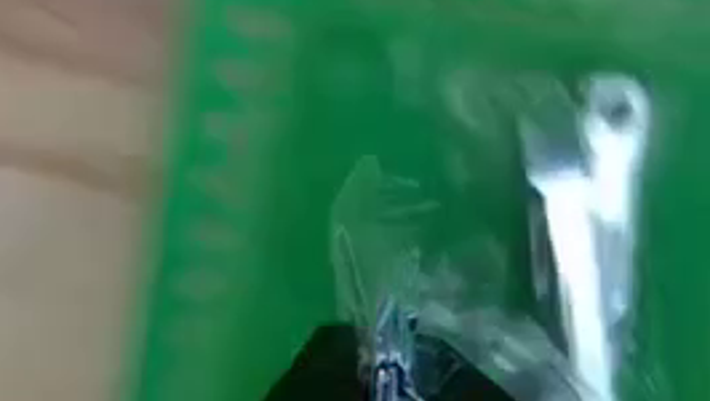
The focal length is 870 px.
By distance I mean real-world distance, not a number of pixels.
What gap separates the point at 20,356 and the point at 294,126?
0.229ft

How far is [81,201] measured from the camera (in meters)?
0.16

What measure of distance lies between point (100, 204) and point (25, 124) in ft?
0.07

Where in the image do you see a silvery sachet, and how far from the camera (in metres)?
[599, 236], 0.166 metres

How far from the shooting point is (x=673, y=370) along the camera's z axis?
0.569 ft

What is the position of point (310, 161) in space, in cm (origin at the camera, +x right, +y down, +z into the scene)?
(-0.8, -0.7, 16.0)

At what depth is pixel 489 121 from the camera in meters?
0.16

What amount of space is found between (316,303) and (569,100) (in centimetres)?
6.0

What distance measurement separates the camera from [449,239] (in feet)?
0.54

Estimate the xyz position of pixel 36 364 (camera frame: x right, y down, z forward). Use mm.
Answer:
(-62, 32, 164)

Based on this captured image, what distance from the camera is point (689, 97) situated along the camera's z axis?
163 mm

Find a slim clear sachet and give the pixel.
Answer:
(377, 300)

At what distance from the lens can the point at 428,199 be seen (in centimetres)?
16.2

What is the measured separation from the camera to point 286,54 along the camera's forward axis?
0.16 m

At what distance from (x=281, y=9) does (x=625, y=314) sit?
0.09 meters

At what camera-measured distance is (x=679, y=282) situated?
0.557 ft
